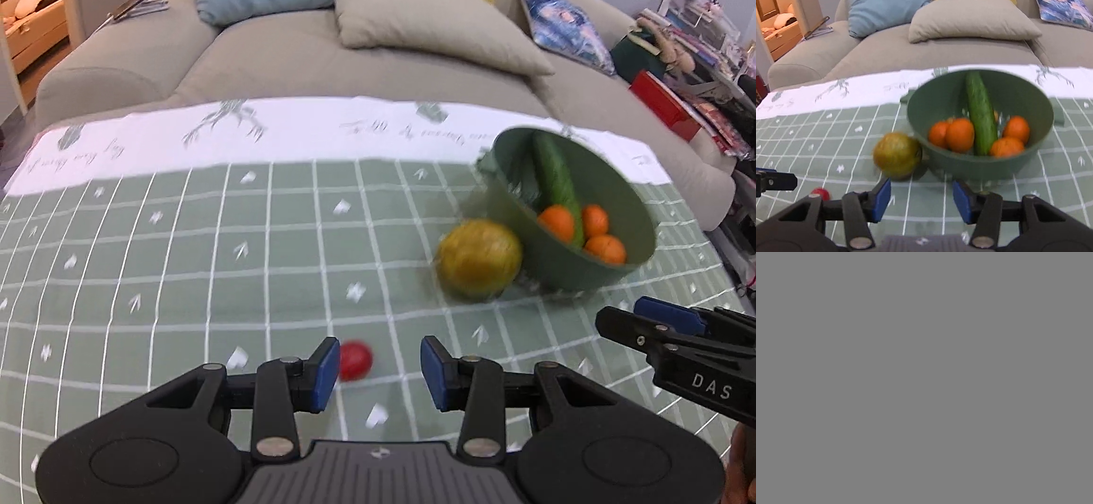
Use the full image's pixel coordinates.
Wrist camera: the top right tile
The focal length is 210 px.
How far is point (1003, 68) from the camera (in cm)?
49.2
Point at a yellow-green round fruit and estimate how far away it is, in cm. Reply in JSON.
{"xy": [898, 155], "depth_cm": 25.9}
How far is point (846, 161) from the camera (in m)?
0.34
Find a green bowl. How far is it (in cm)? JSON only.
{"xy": [990, 167], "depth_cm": 21.2}
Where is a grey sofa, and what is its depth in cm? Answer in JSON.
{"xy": [953, 46], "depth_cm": 61.9}
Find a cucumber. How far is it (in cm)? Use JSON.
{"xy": [981, 113], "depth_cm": 28.7}
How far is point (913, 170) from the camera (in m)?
0.30
